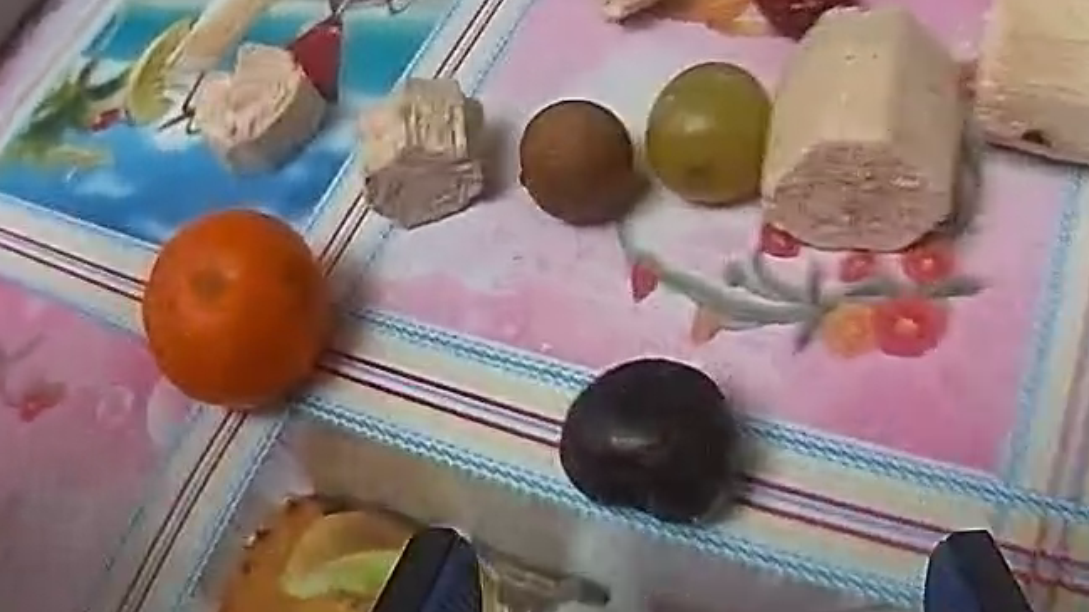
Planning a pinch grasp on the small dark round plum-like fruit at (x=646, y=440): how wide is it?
2.6 centimeters
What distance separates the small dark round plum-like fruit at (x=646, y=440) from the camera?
14.5 centimeters
